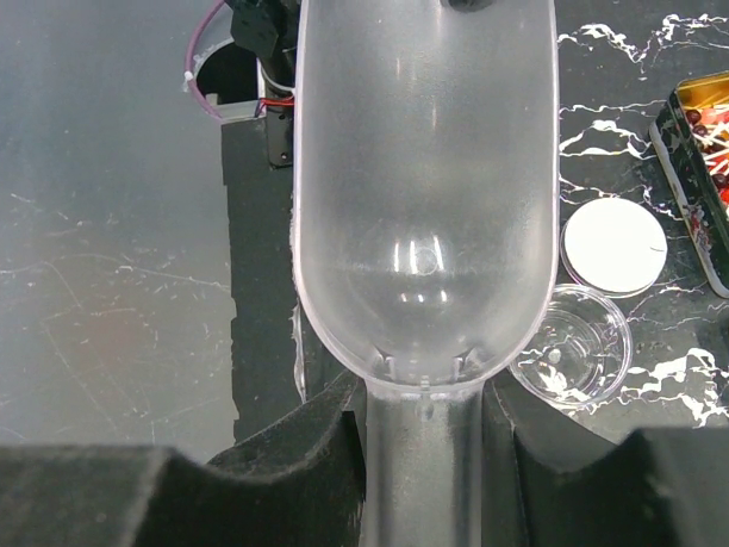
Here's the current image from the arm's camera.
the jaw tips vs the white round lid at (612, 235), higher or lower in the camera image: Lower.
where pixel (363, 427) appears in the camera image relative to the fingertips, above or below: Below.
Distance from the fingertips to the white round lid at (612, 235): 31.2 cm.
